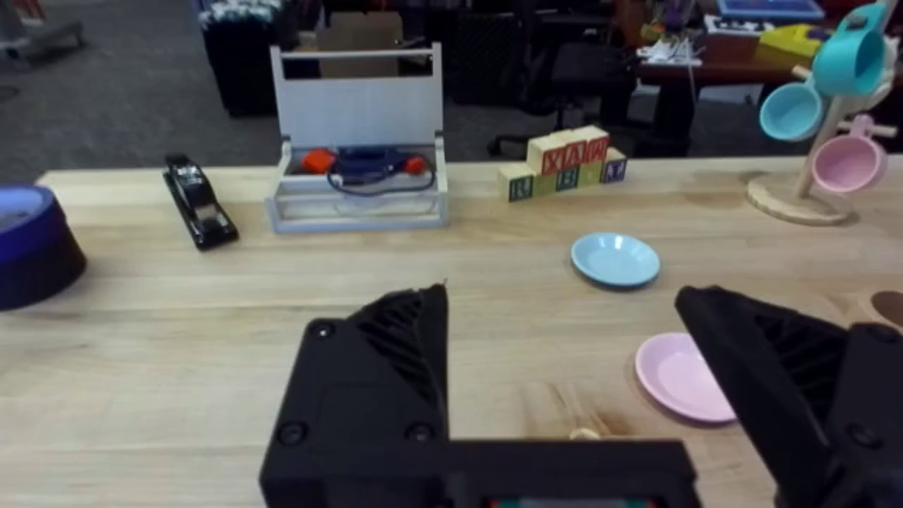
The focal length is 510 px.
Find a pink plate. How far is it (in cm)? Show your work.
Location: (677, 376)
Endpoints: (652, 336), (702, 423)
Apparent size = sqrt((702 - 652)^2 + (423 - 336)^2) = 100 px
Physical size ≈ 7.4 cm
Depth = focal length * physical size / apparent size = 510 * 7.4 / 100 = 37.7 cm
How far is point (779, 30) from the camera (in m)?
1.464
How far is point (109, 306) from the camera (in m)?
0.445
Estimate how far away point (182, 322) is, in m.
0.429
